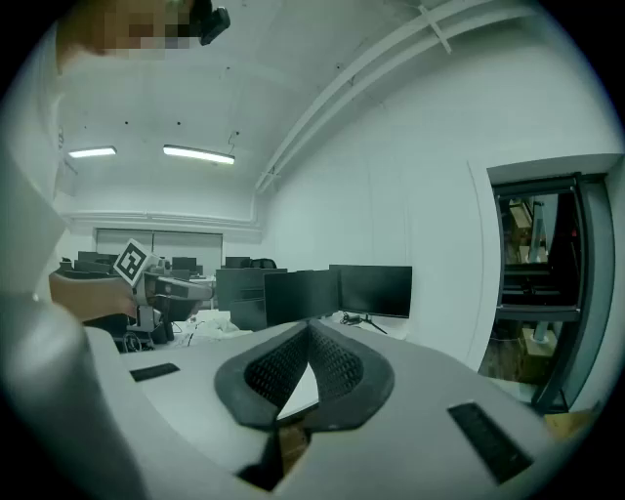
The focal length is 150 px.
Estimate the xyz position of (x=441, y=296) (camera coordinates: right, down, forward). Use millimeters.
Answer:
(810, 299, 721)

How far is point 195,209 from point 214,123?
1.714m

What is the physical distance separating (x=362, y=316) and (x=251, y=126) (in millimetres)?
3058

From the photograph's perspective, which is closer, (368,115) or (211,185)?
(368,115)

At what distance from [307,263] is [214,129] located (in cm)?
273.4

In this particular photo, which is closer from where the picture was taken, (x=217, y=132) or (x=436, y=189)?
(x=436, y=189)

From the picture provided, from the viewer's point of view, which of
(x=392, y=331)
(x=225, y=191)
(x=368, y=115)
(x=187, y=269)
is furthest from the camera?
(x=225, y=191)

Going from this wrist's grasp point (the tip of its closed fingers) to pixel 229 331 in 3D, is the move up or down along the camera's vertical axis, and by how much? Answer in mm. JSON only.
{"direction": "down", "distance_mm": 350}

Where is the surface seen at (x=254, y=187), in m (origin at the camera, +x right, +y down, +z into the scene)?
(-1.314, -1.410, 3.128)

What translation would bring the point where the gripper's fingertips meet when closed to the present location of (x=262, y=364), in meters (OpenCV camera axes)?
(-0.016, 0.001, -0.050)

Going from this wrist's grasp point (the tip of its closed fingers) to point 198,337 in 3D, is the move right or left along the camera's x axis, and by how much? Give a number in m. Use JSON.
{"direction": "left", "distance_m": 0.486}

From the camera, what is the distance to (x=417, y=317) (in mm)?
836

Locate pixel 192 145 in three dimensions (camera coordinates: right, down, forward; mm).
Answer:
(-2250, -1943, 2009)

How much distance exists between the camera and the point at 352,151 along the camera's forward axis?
1.395 meters

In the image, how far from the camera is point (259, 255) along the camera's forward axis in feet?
11.981

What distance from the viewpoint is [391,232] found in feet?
3.450

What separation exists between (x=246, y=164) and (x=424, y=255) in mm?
3528

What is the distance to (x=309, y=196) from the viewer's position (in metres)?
2.062

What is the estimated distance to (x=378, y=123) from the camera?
1097mm

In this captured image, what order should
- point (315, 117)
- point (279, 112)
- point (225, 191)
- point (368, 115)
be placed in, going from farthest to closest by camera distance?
point (225, 191)
point (279, 112)
point (315, 117)
point (368, 115)

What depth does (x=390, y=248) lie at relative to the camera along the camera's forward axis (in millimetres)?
1058

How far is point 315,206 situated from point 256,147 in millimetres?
1868

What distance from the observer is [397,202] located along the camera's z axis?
100.3cm

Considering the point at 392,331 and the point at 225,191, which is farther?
the point at 225,191

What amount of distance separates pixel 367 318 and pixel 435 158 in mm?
1274

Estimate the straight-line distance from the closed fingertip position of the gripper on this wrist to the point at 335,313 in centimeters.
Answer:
126.0

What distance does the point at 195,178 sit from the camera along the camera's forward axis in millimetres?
2513
